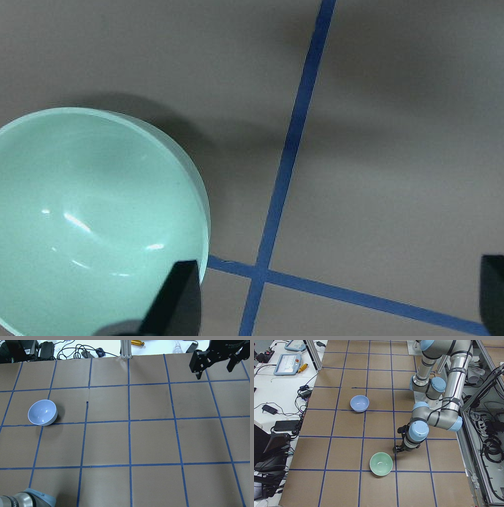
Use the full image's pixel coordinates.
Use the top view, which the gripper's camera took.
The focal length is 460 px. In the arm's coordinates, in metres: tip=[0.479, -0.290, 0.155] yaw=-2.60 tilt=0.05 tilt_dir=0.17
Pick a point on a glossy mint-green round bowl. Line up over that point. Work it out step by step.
Glossy mint-green round bowl: at (87, 221)
Spot straight below the gripper: (331, 163)
Gap right in the image ≈ -0.170 m
Gap up in the image ≈ -0.038 m
Image right, in the arm's axes = (cos(yaw), sin(yaw)) = (cos(-2.60), sin(-2.60)) = (-0.857, -0.516)
Image up, in the arm's axes = (-sin(yaw), cos(yaw)) = (0.516, -0.857)
Move = gap right × image right + gap up × image up = -0.170 × (-0.857, -0.516) + (-0.038) × (0.516, -0.857) = (0.126, 0.120) m
Goal = tip + move = (0.479, -0.290) + (0.126, 0.120) = (0.605, -0.170) m
Length of the move = √(0.126² + 0.120²) = 0.174 m
Lined up to begin with (within 0.02 m)? 0.174 ≥ 0.02, so no
